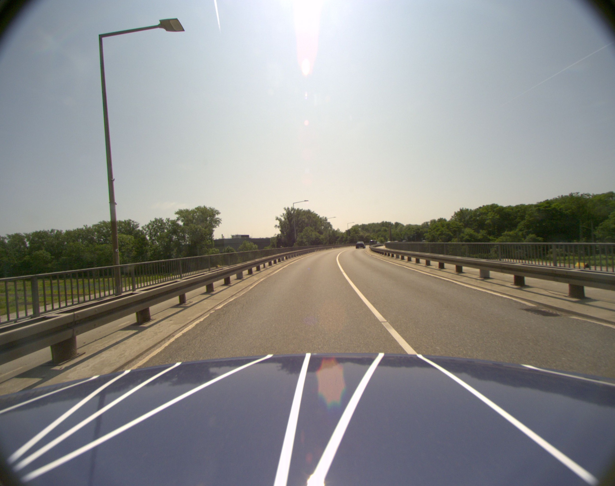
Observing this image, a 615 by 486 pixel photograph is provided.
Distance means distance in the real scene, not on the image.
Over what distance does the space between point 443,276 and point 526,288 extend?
9.56ft

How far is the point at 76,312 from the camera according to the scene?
19.1 ft

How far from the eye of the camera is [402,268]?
1233cm

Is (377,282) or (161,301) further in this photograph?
(377,282)

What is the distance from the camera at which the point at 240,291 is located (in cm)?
763

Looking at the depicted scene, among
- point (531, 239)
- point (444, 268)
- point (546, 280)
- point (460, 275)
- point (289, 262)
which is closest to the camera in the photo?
point (546, 280)

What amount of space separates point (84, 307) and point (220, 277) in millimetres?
3901

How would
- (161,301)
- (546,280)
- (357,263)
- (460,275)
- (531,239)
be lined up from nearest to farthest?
(161,301), (546,280), (460,275), (357,263), (531,239)

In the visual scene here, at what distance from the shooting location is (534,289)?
6.19m

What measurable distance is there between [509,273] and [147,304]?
8.89 metres

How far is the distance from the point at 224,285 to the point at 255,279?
209cm

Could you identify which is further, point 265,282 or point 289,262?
point 289,262

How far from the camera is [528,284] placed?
674 cm

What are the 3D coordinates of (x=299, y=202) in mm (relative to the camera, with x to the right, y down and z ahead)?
(-1569, -7302, 36562)

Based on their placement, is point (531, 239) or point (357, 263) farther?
point (531, 239)

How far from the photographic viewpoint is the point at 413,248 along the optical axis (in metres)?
20.7

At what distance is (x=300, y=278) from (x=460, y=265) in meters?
6.53

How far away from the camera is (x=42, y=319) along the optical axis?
479cm

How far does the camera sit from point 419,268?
11.7m

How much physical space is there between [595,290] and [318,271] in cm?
961

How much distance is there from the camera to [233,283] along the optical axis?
8965mm

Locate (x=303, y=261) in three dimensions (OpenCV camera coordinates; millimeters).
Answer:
(-484, 1440, 19532)

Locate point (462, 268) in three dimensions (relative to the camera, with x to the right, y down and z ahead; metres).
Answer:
(5.75, 0.84, 8.05)
